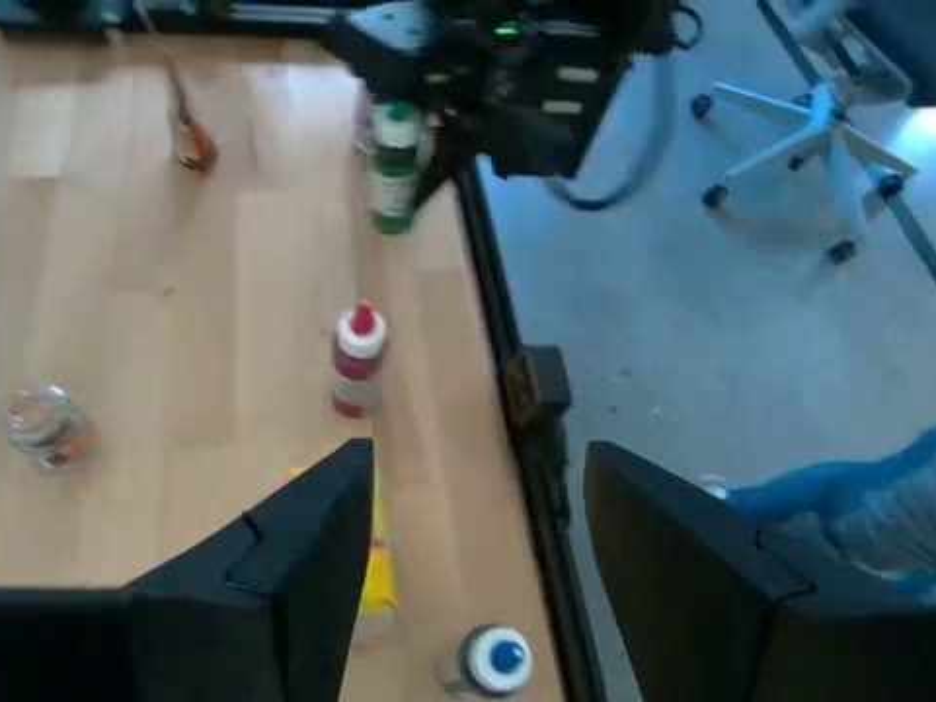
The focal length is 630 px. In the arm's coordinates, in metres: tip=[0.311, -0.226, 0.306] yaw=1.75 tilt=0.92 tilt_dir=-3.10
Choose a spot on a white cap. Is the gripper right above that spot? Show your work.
White cap: pixel (359, 342)
Where the gripper would land: (344, 669)
Gap right in the picture ≈ -0.009 m (measured parallel to the ground, though from here the point appears right of the landing spot)
Gap up in the picture ≈ 0.163 m
Picture right, in the arm's axes = (cos(yaw), sin(yaw)) = (cos(1.75), sin(1.75)) = (-0.178, 0.984)
Picture up, in the arm's axes = (-sin(yaw), cos(yaw)) = (-0.984, -0.178)
Move = gap right × picture right + gap up × picture up = -0.009 × (-0.178, 0.984) + 0.163 × (-0.984, -0.178) = (-0.159, -0.038) m
New position = tip + move = (0.311, -0.226) + (-0.159, -0.038) = (0.152, -0.264) m
Length of the move = √((-0.159)² + (-0.038)²) = 0.163 m
Lined up (within 0.02 m)? 0.163 ≥ 0.02, so no
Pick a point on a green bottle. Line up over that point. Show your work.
Green bottle: pixel (398, 125)
Where the gripper would land: (344, 669)
Gap right in the picture ≈ 0.004 m
Gap up in the picture ≈ 0.301 m
Picture right, in the arm's axes = (cos(yaw), sin(yaw)) = (cos(1.75), sin(1.75)) = (-0.178, 0.984)
Picture up, in the arm's axes = (-sin(yaw), cos(yaw)) = (-0.984, -0.178)
Move = gap right × picture right + gap up × picture up = 0.004 × (-0.178, 0.984) + 0.301 × (-0.984, -0.178) = (-0.297, -0.050) m
New position = tip + move = (0.311, -0.226) + (-0.297, -0.050) = (0.014, -0.276) m
Length of the move = √((-0.297)² + (-0.050)²) = 0.301 m
Lined up already (within 0.02 m)? 0.301 ≥ 0.02, so no
